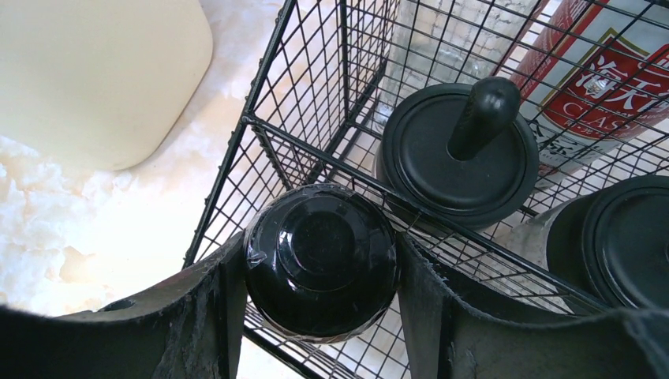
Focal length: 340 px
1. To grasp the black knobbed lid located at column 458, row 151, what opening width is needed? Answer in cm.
Approximately 6.1cm.
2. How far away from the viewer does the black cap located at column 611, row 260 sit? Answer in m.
Around 0.119m.
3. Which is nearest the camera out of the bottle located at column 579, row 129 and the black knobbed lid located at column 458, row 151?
The closer one is the black knobbed lid.
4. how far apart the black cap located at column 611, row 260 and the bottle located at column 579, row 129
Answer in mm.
My estimate is 60mm.
